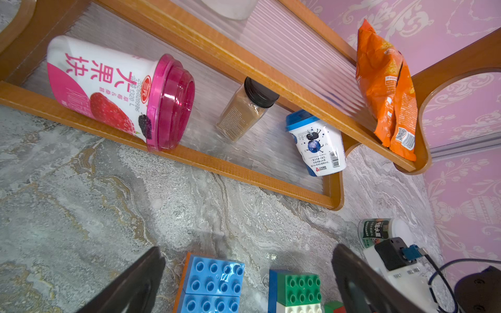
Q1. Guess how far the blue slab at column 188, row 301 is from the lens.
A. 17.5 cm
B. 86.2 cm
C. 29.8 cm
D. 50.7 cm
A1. A. 17.5 cm

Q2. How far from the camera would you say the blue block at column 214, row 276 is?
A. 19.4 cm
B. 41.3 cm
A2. A. 19.4 cm

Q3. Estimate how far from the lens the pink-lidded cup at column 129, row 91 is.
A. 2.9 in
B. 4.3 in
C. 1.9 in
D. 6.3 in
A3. D. 6.3 in

